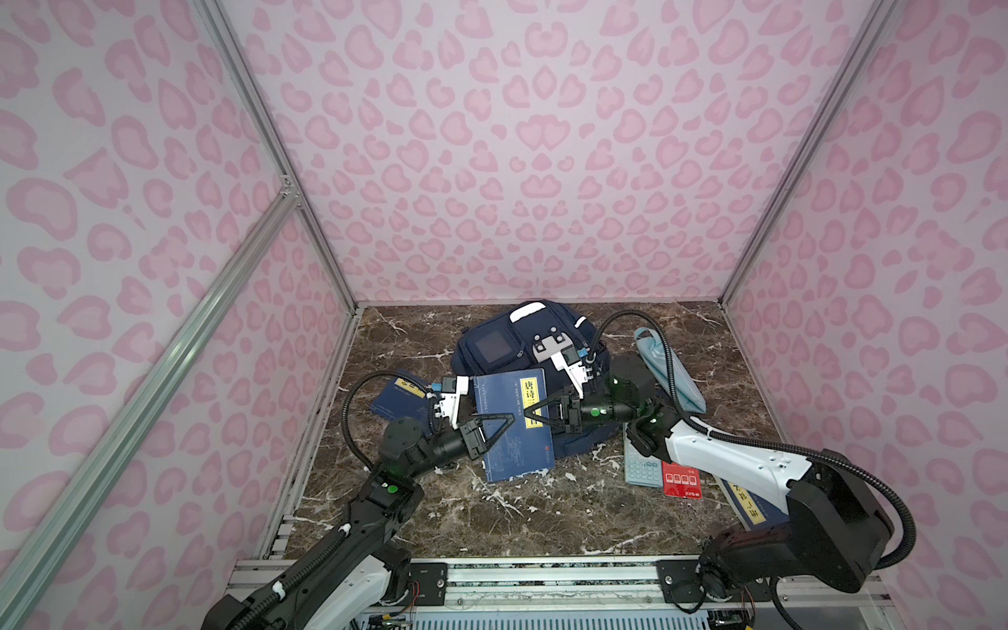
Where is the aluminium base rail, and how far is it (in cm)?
(632, 581), 76.3 cm
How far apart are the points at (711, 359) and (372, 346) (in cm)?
95.7
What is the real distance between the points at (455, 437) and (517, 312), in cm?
52.3
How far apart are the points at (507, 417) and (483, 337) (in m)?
0.407
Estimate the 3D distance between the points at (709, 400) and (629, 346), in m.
0.248
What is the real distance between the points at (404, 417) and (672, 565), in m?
0.598
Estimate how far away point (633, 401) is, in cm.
63.9
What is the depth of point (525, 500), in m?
0.853
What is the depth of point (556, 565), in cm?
78.3
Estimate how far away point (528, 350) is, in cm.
105.0
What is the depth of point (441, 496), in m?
0.857
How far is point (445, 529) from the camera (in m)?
0.819
